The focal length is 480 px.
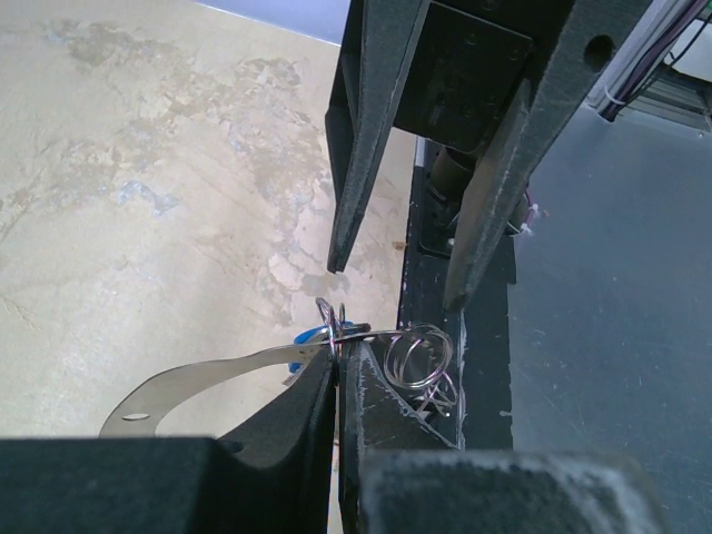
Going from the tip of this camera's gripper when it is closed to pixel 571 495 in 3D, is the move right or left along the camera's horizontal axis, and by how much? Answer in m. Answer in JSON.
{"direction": "right", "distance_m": 0.017}

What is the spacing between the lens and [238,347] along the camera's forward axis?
0.415 meters

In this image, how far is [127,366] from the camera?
38.7cm

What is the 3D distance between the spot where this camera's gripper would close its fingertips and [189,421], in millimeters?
275

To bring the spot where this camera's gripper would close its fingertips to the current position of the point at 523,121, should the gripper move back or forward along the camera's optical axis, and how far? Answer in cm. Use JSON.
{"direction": "back", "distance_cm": 1.8}

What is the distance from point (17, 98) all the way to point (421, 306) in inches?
18.70

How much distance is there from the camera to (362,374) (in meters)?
0.114

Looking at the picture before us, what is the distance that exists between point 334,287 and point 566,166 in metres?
0.387

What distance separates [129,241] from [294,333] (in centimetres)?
17.5

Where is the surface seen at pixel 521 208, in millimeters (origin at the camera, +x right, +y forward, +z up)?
(201, 573, 71)

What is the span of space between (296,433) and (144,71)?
60.8cm

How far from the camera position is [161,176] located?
497mm

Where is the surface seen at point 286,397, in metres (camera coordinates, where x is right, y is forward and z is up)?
(-0.014, 0.098, -0.027)

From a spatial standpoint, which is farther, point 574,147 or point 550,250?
point 574,147

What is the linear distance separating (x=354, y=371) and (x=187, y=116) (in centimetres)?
51.2

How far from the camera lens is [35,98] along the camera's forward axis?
517mm

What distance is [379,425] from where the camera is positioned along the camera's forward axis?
8.3 centimetres

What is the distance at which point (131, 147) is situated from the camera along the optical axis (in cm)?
50.9

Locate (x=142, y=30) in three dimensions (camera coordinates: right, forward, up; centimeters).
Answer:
(-27.0, 61.4, 30.0)

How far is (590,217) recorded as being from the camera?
597 millimetres

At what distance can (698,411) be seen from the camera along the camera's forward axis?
0.472m

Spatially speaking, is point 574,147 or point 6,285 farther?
point 574,147

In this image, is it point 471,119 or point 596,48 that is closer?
point 596,48

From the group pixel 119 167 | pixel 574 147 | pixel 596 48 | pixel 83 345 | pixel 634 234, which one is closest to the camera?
pixel 596 48

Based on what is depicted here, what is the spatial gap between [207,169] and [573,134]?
0.515 meters

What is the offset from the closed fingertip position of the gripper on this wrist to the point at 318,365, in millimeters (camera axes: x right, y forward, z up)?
(-6, -28, 1)

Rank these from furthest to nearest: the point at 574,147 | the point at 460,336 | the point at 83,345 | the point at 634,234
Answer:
the point at 574,147 → the point at 634,234 → the point at 460,336 → the point at 83,345
